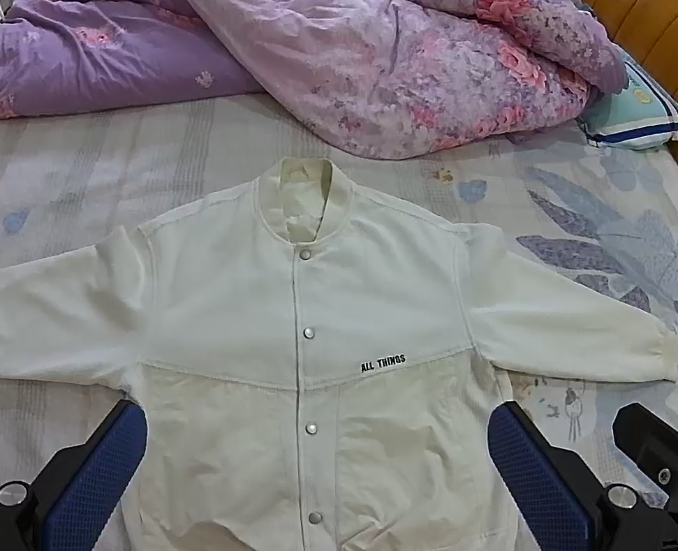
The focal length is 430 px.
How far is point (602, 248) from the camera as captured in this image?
0.752 meters

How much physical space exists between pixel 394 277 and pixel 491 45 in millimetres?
551

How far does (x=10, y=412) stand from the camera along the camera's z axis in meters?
0.451

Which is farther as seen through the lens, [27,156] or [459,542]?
[27,156]

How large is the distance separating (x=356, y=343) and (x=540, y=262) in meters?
0.381

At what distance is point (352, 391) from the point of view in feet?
1.766

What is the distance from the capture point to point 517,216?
0.752 m

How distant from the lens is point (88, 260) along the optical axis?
1.883ft

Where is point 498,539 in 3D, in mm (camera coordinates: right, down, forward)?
(213, 341, 456)

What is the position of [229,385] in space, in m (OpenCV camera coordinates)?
(-0.138, 0.139, 0.519)

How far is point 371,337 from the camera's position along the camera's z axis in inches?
22.52

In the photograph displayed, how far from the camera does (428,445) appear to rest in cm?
51.4

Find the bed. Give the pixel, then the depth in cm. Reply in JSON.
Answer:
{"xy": [51, 197], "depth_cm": 62.5}

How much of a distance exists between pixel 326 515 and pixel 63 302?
471 millimetres

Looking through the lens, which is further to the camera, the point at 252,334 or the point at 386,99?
the point at 386,99

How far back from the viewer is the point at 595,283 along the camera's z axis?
70.7 centimetres

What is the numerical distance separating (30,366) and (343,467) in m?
0.454
